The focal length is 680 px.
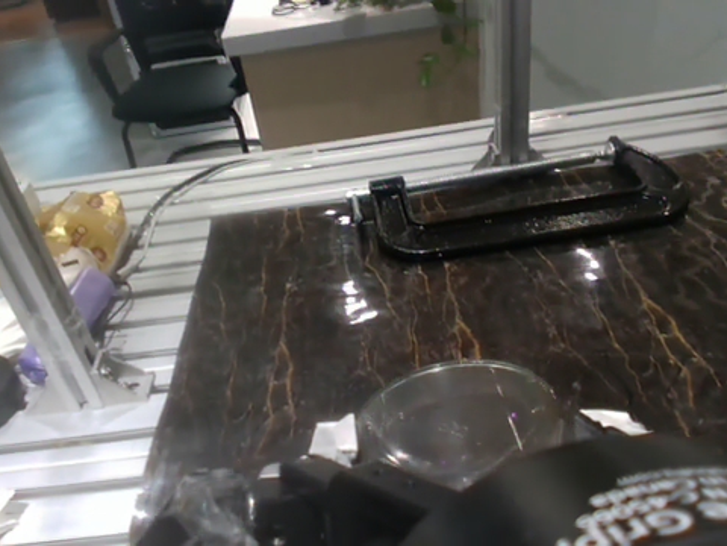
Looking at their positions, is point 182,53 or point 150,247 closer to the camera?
point 150,247

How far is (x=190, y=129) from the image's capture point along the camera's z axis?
319.4 centimetres

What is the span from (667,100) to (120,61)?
3397 mm

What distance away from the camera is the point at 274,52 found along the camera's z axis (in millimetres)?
1849

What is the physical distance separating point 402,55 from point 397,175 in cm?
117.9

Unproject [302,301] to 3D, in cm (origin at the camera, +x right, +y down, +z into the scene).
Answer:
(-5.5, 2.5, 60.9)

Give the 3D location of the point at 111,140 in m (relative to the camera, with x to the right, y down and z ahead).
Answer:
(-1.166, -0.612, 3.155)

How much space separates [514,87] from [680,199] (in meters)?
0.191

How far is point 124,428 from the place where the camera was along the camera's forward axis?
51.3 centimetres

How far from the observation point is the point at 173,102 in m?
2.574

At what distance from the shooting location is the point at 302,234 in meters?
0.705

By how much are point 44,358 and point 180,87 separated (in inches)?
93.68

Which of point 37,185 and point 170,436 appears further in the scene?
point 37,185

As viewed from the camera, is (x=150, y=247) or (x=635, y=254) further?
(x=150, y=247)

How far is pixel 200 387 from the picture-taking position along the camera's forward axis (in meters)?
0.535

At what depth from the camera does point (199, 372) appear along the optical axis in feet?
1.805

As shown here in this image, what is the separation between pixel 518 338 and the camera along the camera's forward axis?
1.751 feet
